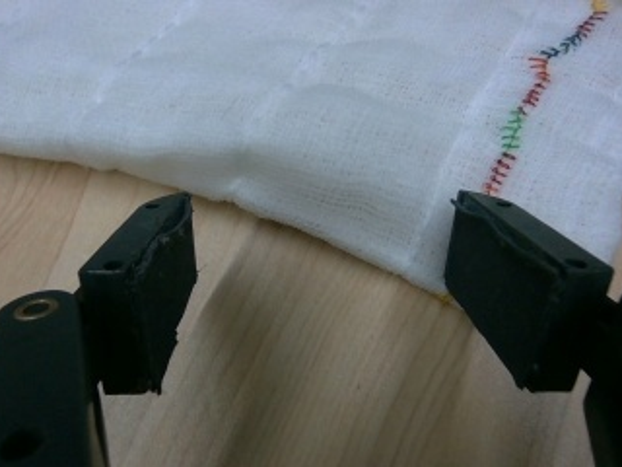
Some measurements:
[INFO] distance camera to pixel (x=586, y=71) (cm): 12.2
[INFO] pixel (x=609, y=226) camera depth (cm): 10.8
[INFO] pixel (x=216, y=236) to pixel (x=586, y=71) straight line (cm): 11.5
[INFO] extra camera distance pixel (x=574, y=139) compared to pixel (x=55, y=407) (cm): 6.6
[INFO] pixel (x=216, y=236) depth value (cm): 11.7
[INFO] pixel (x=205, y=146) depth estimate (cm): 11.4
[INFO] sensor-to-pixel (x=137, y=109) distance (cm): 12.0
